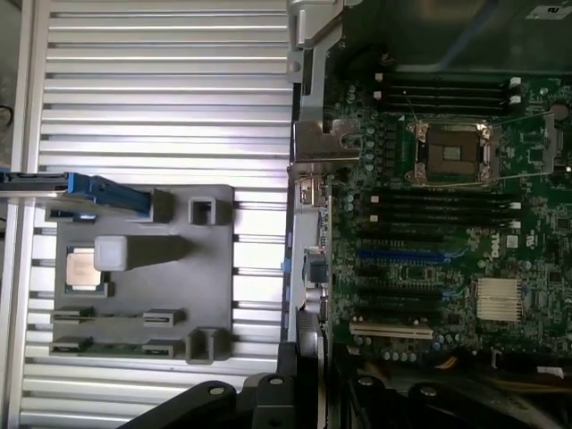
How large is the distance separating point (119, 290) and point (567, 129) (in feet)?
1.783

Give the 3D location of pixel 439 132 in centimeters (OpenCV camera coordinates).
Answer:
(17.2, -9.6, 39.0)

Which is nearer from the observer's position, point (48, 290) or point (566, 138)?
point (566, 138)

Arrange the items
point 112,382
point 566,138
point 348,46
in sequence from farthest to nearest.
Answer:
1. point 112,382
2. point 566,138
3. point 348,46

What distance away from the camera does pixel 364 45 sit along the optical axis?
0.353 meters

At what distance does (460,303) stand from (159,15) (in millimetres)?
500

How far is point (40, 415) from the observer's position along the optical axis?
42.6 centimetres

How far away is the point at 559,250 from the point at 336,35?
329 millimetres

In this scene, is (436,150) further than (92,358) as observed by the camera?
No

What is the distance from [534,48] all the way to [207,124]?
35.5 centimetres

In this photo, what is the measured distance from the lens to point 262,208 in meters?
0.424

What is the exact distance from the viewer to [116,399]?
0.419 m

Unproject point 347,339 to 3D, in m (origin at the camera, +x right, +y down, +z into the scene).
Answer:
(0.068, 0.132, 0.384)

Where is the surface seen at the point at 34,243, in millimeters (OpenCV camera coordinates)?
(-316, 31, 439)

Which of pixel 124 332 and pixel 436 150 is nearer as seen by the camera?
pixel 436 150

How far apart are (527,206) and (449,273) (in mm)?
114

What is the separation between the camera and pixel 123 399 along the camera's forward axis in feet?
1.372

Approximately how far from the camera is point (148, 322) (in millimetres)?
396

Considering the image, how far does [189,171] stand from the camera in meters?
0.432

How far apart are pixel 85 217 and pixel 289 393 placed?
1.350ft

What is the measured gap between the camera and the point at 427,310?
1.249ft

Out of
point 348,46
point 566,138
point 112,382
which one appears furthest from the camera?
point 112,382

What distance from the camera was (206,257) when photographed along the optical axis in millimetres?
419
